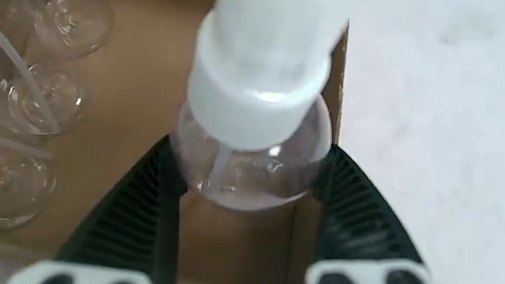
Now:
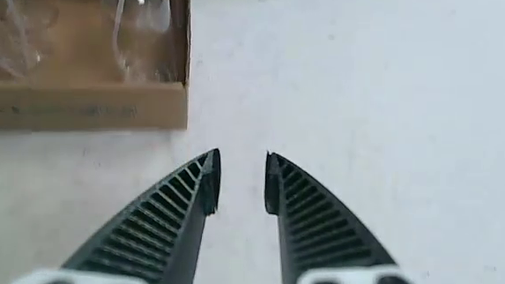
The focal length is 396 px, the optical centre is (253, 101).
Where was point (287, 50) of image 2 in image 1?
[458, 167]
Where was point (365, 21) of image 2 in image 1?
out of view
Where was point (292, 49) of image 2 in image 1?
[465, 166]
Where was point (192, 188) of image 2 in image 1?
on the gripper
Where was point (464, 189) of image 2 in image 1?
out of view
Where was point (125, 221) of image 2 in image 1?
on the gripper
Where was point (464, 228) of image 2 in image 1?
out of view
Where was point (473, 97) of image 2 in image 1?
out of view
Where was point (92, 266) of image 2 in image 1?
on the gripper
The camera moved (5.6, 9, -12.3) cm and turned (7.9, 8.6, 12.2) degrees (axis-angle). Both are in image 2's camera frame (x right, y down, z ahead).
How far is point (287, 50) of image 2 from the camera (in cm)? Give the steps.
Match in image 1: (458, 167)
Lens distortion: small
Without the rotation = (458, 167) rotated by (-7.9, -8.6, -12.2) degrees = (406, 181)
Disparity in y = 181 - 50 = 131 px
Pixels from centre = 181 - 101 = 80 px
Depth = (focal length × move down - pixels from centre × move ahead) / disparity = (396 × 9 - 80 × (-12.3)) / 131 = (3564 - (-984)) / 131 = 4548 / 131 = 34.7 cm
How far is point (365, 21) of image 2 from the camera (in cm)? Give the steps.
Match in image 1: out of view, so can't triangulate
Depth ≈ 39.4 cm
